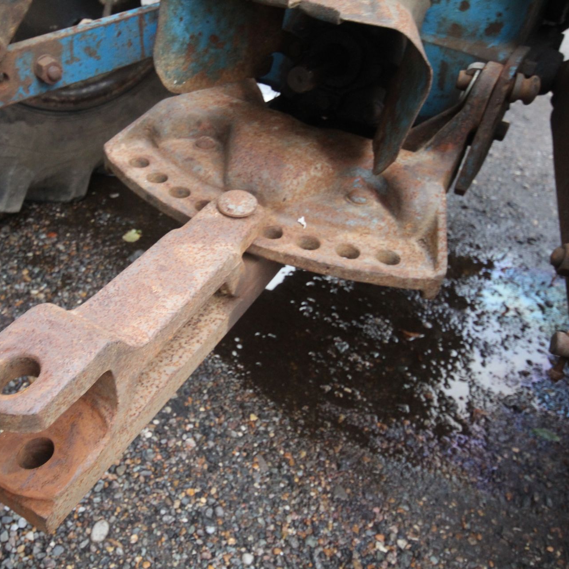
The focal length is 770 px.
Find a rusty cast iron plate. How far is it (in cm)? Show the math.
Position in the image: (292, 187)
Opposite edges: (130, 126), (446, 243)
Apparent size = sqrt((446 - 130)**2 + (243 - 126)**2) = 337 px
Real size ~ 40.5 cm
Depth = focal length * real size / apparent size = 770 * 40.5 / 337 = 92.5 cm
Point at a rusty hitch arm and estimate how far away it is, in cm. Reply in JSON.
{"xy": [111, 360], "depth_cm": 64.5}
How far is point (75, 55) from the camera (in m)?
1.026
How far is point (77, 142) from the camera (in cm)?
129.8
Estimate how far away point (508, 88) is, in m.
0.985
